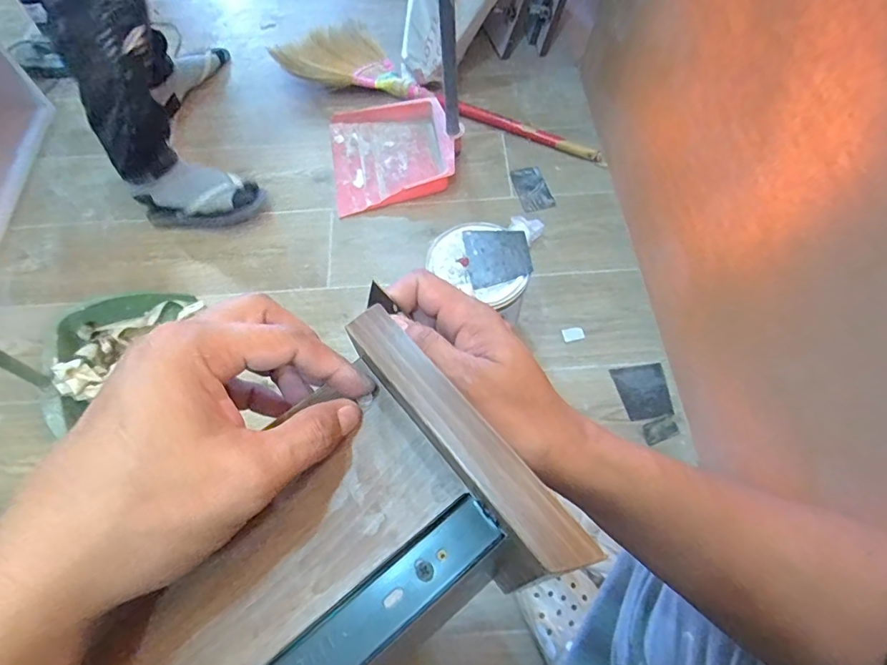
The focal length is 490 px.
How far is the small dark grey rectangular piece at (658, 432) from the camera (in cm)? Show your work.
Edge pixels: (643, 437), (675, 422)
Real size ~ 6.0 cm
Size in the image = sqrt((675 - 643)**2 + (437 - 422)**2) = 35 px
Depth = focal length * real size / size in the image = 490 * 6.0 / 35 = 84.0 cm
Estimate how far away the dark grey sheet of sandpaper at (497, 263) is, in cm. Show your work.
Edge pixels: (467, 267), (533, 267)
Real size ~ 10.2 cm
Size in the image = 533 - 467 = 66 px
Depth = focal length * real size / size in the image = 490 * 10.2 / 66 = 75.7 cm
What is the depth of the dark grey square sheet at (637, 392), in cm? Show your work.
Edge pixels: (637, 364), (647, 420)
Real size ~ 9.9 cm
Size in the image = sqrt((647 - 637)**2 + (420 - 364)**2) = 57 px
Depth = focal length * real size / size in the image = 490 * 9.9 / 57 = 85.1 cm
